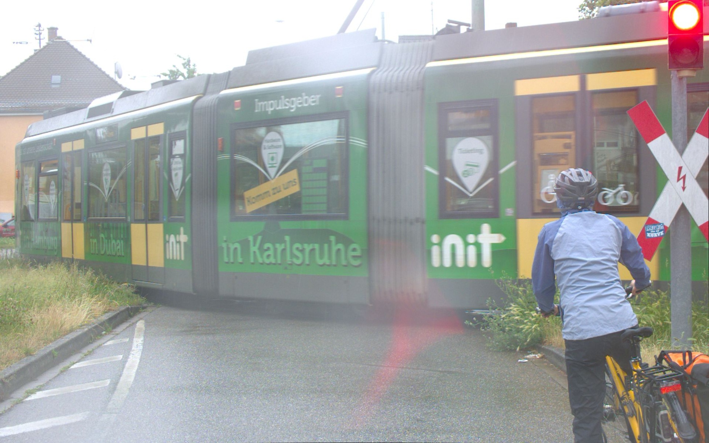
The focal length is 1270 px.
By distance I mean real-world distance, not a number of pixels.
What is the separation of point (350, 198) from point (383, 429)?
6511 millimetres

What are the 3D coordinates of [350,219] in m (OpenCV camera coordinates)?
(-0.01, 0.02, 14.74)

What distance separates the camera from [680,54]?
12468 mm

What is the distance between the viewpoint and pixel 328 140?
1519 cm

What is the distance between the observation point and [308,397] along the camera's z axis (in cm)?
967

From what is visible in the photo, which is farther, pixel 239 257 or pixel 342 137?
pixel 239 257

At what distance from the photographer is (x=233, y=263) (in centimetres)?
1662

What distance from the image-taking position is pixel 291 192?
51.7ft

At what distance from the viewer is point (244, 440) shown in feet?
26.9

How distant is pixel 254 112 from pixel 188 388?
6.75m

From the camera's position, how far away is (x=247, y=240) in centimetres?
1632

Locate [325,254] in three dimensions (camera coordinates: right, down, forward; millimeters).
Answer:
(-318, 446, 15247)

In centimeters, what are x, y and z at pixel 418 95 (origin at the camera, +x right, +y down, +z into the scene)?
(75, -136, 1420)

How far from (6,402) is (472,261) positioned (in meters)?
6.08

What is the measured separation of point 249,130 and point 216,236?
1615mm

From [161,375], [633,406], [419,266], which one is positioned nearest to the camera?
[633,406]

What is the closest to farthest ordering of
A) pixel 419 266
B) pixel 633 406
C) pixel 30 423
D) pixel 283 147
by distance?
1. pixel 633 406
2. pixel 30 423
3. pixel 419 266
4. pixel 283 147

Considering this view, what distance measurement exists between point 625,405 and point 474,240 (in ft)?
24.1

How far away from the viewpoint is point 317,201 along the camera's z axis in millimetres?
15311

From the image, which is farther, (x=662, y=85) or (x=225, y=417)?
(x=662, y=85)

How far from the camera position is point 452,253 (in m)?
13.9

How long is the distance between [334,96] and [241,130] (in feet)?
6.22

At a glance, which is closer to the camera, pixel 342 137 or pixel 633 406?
pixel 633 406
